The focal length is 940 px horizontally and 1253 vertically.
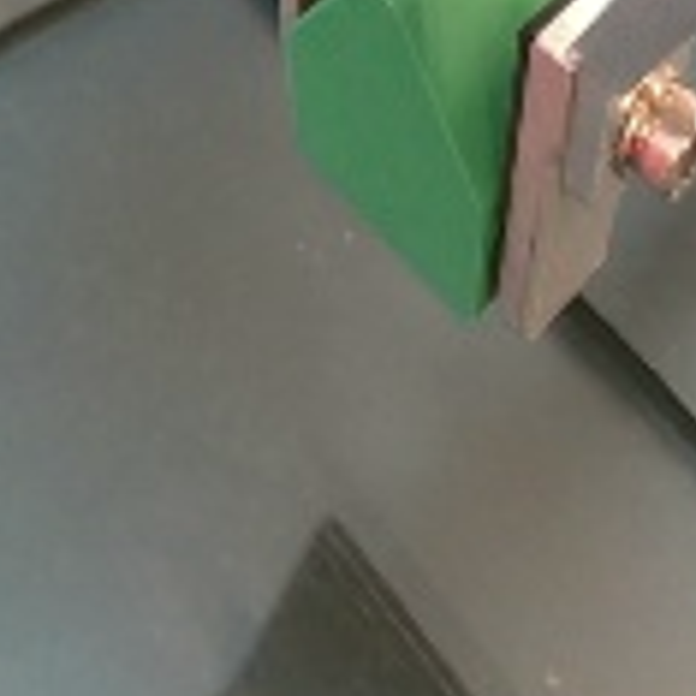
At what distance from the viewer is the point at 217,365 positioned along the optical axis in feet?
0.971

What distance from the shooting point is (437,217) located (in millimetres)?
132

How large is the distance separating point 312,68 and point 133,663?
0.153m

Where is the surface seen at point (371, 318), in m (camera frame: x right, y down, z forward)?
(0.008, -0.007, 0.311)

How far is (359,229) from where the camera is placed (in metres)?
0.330

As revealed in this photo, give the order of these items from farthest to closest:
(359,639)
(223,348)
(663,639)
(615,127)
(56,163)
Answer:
1. (56,163)
2. (223,348)
3. (663,639)
4. (359,639)
5. (615,127)

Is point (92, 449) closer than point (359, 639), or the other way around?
point (359, 639)

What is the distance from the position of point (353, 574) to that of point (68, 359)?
0.379 feet

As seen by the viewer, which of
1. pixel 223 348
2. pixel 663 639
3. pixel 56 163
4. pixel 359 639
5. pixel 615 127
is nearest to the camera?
pixel 615 127

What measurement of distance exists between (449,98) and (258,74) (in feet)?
0.821

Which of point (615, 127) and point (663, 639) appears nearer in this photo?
point (615, 127)

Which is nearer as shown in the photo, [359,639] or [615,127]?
[615,127]

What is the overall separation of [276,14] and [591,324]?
0.159 m

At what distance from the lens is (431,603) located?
26.5 centimetres

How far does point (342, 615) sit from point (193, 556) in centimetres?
5.6

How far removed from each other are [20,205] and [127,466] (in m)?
0.089

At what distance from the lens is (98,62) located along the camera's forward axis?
35.5cm

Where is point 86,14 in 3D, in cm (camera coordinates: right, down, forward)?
(-10.2, -9.8, 36.6)

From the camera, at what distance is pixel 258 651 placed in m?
0.239

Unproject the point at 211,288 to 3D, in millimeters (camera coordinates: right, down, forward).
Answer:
(-45, -15, 310)

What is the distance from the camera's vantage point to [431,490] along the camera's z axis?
282mm

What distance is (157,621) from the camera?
0.254 m

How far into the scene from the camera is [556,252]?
126mm
